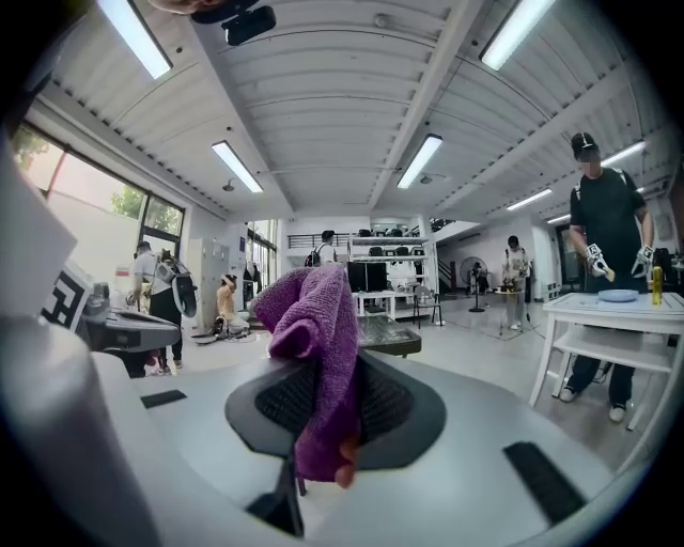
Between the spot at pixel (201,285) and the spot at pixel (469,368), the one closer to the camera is the spot at pixel (469,368).
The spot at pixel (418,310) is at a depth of 3.1 meters.
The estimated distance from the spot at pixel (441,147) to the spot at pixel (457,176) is 1.0 meters.
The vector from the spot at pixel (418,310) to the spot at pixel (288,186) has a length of 3.7 meters.
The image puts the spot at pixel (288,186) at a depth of 3.1 meters.
